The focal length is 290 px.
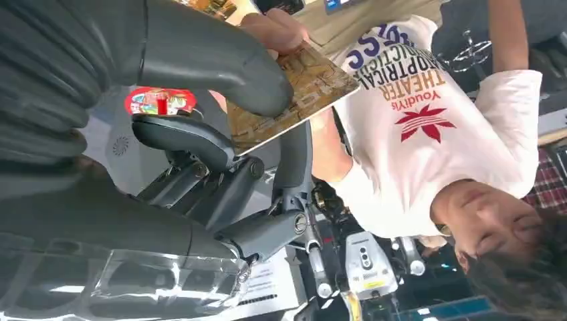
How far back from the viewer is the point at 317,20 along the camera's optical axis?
629mm

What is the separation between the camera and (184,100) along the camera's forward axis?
1.307 ft

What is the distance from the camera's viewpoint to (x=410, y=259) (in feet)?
5.64

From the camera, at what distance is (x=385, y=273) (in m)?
1.63

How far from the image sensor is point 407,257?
1729mm

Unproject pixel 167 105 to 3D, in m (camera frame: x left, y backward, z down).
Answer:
(0.161, -0.396, -0.078)

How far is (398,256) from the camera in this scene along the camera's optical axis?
5.692ft

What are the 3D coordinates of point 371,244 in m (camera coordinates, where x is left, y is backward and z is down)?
(-0.511, -1.693, 0.479)

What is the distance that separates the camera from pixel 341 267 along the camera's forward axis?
1756 millimetres

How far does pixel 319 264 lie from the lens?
1.79 meters

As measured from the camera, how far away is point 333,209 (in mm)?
1949
